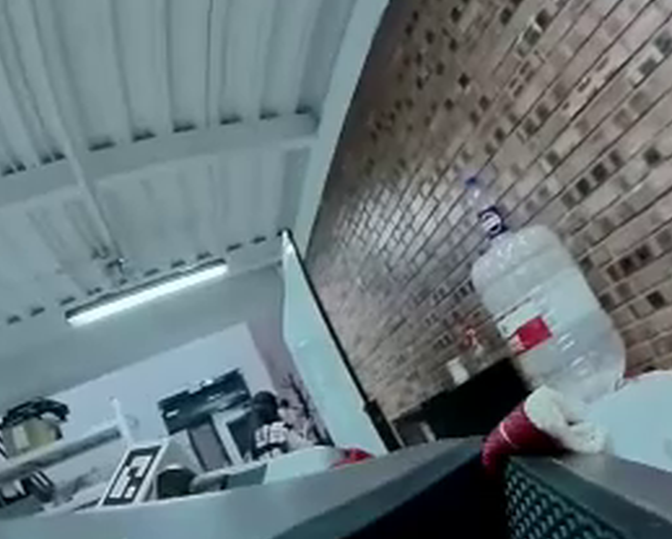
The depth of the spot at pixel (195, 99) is 2.24 meters.
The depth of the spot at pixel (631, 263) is 0.82 meters.
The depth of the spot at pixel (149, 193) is 2.80 meters.
